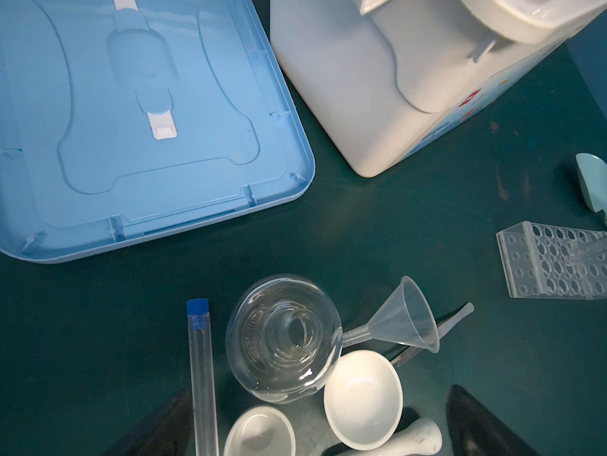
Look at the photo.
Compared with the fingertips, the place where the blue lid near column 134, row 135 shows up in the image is higher.
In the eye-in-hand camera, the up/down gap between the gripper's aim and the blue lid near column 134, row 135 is 6.9 cm up.
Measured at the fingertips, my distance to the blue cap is 13.0 cm.
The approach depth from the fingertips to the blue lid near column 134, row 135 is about 17.1 cm.
